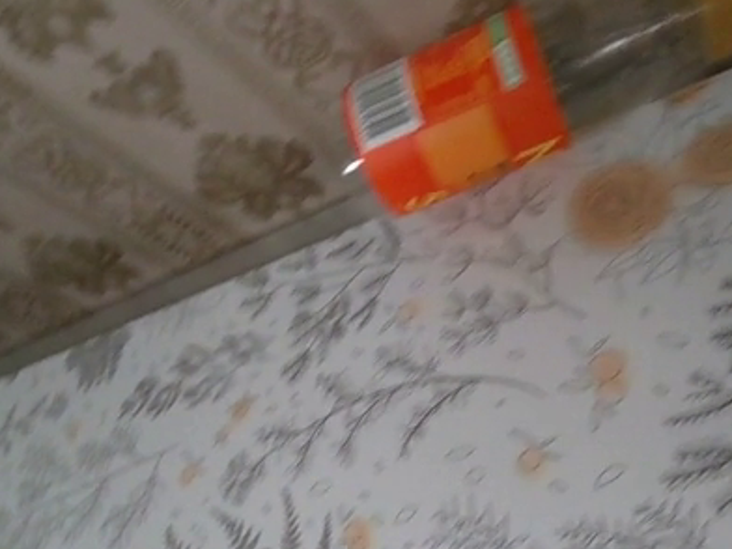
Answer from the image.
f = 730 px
Find the depth of the surface at (729, 484). Give it in cm. 21.3 cm.
From where this photo was taken, how far away is the surface at (299, 294)? Give it in cm. It's 35.9 cm away.
Measured from the camera, is the surface at (719, 422) farther than the surface at (114, 267)? Write 1 for yes and 0 for no. 0
I wonder if the surface at (299, 467) is further away from the camera than the surface at (195, 230). Write 1 for yes and 0 for no. 0
distance from camera to the surface at (673, 430)? Give it in cm. Somewhere near 23.0 cm.
